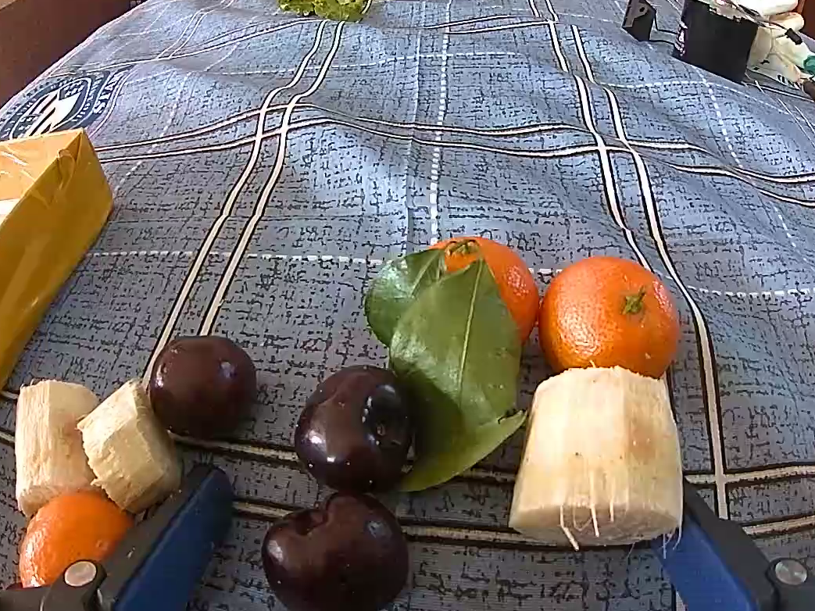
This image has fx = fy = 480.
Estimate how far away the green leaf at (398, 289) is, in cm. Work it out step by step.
Real size ≈ 2.4 cm
Edge pixels: (370, 327), (429, 249)
Apparent size = sqrt((429 - 370)^2 + (327 - 249)^2) = 98 px
Distance = focal length * real size / apparent size = 480 * 2.4 / 98 = 11.8 cm
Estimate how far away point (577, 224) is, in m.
0.16
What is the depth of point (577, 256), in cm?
15.1
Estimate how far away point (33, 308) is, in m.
0.13
